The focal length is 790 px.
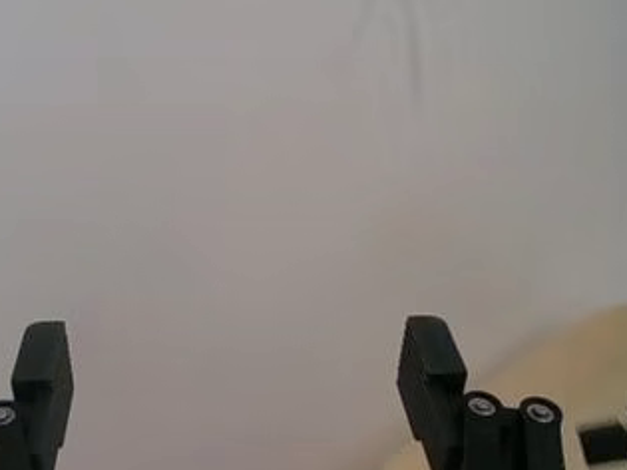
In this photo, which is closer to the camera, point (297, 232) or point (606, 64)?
point (297, 232)

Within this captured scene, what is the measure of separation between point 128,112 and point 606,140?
1.913 ft

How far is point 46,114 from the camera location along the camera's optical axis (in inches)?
15.73

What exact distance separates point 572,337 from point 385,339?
0.20m

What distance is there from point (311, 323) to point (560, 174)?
350 mm

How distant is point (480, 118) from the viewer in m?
0.70

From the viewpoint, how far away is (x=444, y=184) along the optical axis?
67.1 centimetres

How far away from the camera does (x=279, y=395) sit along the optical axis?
0.56 metres

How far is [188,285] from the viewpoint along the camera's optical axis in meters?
0.49

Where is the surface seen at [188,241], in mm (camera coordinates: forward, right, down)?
(485, -79, 4)

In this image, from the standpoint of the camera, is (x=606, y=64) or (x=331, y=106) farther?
(x=606, y=64)

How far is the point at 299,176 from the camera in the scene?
21.61 inches

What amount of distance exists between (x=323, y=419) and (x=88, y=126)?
292mm

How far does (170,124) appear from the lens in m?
0.46

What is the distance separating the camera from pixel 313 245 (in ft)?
1.87

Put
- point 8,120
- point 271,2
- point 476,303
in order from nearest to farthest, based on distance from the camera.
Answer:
point 8,120, point 271,2, point 476,303

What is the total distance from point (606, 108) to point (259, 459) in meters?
0.54

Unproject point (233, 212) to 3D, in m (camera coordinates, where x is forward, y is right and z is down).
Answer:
(0.509, -0.053, -0.015)

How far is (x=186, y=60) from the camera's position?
463 mm

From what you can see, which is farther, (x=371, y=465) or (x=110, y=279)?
(x=371, y=465)

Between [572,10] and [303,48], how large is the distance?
0.37 meters

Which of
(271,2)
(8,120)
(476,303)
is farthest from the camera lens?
(476,303)

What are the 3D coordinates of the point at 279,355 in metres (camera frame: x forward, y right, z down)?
(0.555, -0.025, 0.086)
